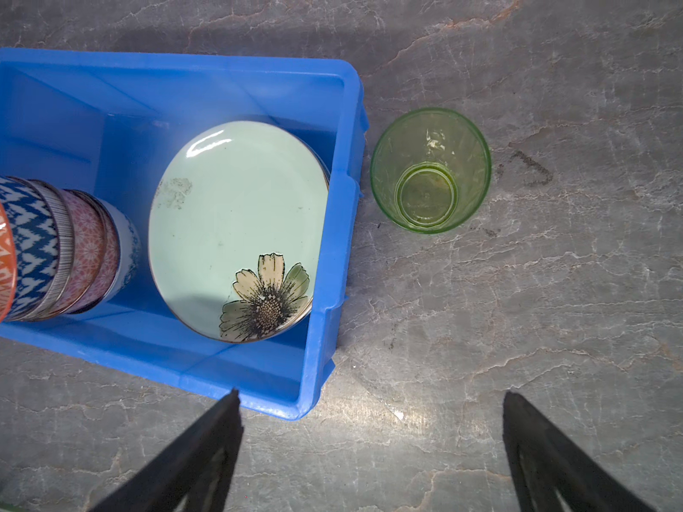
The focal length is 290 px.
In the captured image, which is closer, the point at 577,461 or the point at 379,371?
the point at 577,461

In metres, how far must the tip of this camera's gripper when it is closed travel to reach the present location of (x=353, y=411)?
0.227

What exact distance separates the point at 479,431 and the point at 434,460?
0.051 metres

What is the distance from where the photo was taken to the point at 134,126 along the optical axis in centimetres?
37.4

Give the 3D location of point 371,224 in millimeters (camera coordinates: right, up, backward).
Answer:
(33, 31, -295)

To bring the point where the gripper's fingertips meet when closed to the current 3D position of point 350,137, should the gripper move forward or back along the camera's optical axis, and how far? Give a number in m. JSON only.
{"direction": "forward", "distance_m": 0.106}

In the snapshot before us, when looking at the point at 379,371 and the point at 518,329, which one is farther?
the point at 379,371

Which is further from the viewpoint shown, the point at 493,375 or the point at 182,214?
the point at 182,214

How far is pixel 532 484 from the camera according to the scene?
0.076 meters

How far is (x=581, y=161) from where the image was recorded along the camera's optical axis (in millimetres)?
241

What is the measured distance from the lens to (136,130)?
1.224ft

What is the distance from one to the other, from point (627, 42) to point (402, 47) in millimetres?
206

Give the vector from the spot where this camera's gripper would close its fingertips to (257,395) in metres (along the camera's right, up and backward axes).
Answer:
(-0.069, -0.047, -0.123)

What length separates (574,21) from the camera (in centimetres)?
24.3

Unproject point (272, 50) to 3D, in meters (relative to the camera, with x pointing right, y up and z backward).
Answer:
(-0.076, 0.219, -0.330)

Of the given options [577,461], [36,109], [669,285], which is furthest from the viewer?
[36,109]

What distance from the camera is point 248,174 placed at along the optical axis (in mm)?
295

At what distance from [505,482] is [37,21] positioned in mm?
773

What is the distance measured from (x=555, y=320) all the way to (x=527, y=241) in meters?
0.071

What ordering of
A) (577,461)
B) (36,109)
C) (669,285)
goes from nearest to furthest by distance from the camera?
1. (577,461)
2. (669,285)
3. (36,109)

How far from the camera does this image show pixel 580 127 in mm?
241

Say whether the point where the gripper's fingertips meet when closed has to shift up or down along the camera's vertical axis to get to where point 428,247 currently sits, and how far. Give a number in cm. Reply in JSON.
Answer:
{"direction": "up", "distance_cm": 5.6}

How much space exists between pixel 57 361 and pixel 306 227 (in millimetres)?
382

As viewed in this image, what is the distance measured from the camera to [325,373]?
0.260m

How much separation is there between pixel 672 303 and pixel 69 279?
516mm

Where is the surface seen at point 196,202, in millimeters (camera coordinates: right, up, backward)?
(-148, 53, -313)

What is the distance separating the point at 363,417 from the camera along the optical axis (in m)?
0.296
